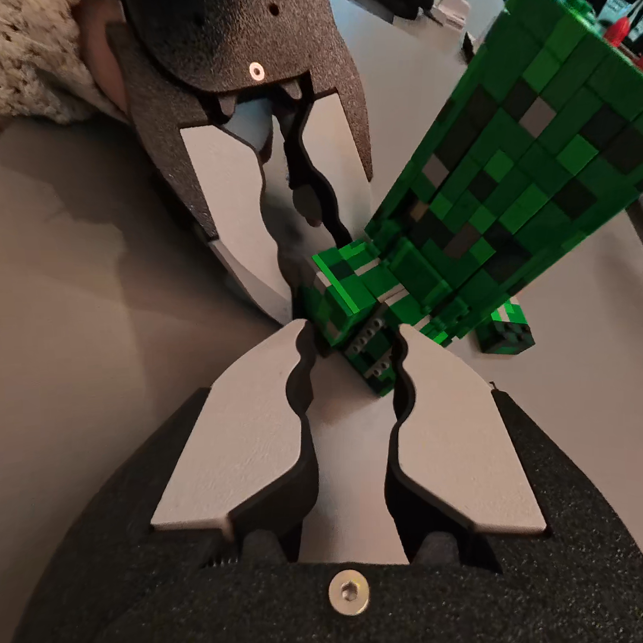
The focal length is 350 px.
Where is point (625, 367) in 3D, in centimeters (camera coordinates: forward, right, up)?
(26.5, 25.6, -4.0)

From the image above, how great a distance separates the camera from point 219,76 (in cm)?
14.2

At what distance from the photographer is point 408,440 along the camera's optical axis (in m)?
0.07

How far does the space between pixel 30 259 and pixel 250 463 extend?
0.519 ft

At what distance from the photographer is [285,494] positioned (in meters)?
0.07

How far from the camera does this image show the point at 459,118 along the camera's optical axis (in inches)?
4.60

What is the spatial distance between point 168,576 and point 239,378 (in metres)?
0.05

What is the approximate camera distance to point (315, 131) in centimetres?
16.4

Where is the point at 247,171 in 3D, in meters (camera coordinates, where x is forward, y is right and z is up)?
(0.155, -0.029, 0.060)

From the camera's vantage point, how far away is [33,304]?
0.522 feet

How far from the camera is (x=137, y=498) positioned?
6.6 centimetres

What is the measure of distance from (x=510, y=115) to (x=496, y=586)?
0.12 meters

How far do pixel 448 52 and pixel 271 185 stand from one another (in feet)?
1.73

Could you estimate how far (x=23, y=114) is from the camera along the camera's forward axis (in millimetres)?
209

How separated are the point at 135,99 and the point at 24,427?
12.3cm

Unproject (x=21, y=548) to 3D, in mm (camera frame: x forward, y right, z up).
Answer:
(116, -96, -75)

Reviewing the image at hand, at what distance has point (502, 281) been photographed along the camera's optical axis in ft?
0.42

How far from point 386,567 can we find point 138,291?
0.545 ft
